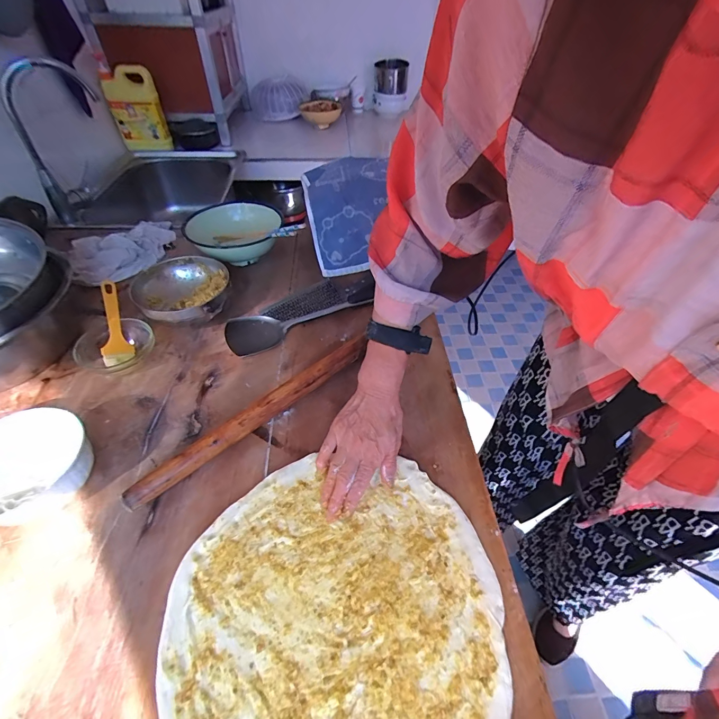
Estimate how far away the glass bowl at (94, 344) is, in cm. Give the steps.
Opposite edges: (72, 357), (155, 337)
Actual span ≈ 12.9 cm
Span in pixels = √((155 - 72)² + (357 - 337)²) = 85 px
Focal length ≈ 350 px
Distance from the camera = focal length · actual span / span in pixels = 350 · 12.9 / 85 = 53.1 cm
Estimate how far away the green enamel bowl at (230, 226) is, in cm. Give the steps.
Opposite edges: (182, 227), (280, 226)
Actual span ≈ 19.7 cm
Span in pixels = √((280 - 182)² + (227 - 226)²) = 98 px
Distance from the camera = focal length · actual span / span in pixels = 350 · 19.7 / 98 = 70.4 cm
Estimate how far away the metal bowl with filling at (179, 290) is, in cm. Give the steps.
Opposite edges: (129, 288), (228, 288)
Actual span ≈ 16.8 cm
Span in pixels = 228 - 129 = 99 px
Distance from the camera = focal length · actual span / span in pixels = 350 · 16.8 / 99 = 59.4 cm
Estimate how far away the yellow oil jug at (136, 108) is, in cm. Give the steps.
Opposite edges: (121, 64), (149, 151)
Actual span ≈ 26.1 cm
Span in pixels = √((149 - 121)² + (151 - 64)²) = 91 px
Distance from the camera = focal length · actual span / span in pixels = 350 · 26.1 / 91 = 100.4 cm
